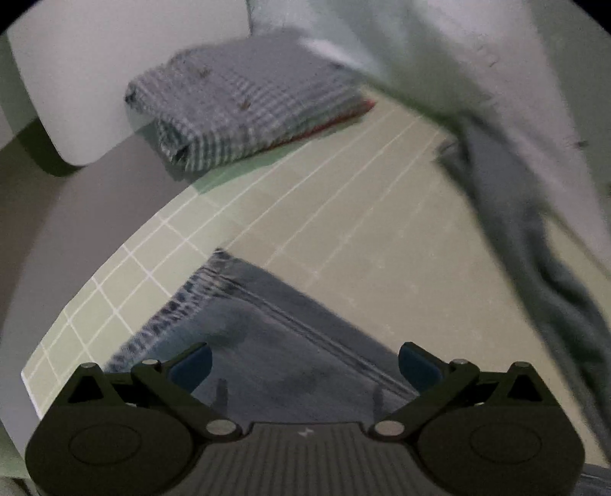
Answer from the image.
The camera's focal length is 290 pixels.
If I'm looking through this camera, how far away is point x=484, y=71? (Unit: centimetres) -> 24.5 centimetres
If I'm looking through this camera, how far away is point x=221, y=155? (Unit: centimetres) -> 25.8 centimetres
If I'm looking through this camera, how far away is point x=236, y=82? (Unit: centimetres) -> 28.6 centimetres
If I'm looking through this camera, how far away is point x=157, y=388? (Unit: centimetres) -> 7.4 centimetres
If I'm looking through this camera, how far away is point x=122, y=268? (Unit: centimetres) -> 23.3 centimetres
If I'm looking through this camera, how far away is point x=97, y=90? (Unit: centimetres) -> 25.3 centimetres
